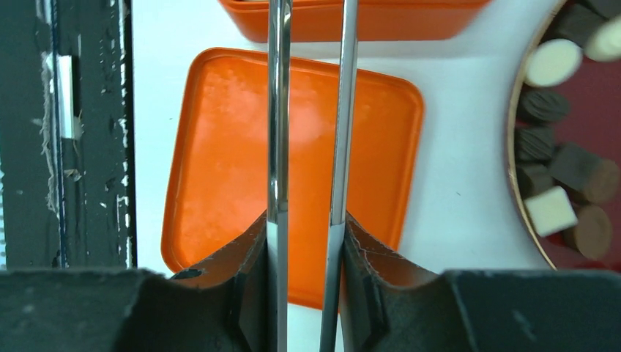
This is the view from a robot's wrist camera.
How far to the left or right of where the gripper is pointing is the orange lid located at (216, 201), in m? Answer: left: 0.074
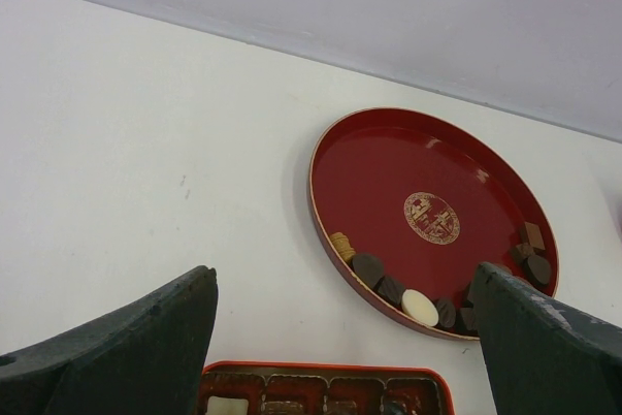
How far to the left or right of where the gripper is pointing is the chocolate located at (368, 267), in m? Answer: right: 0.021
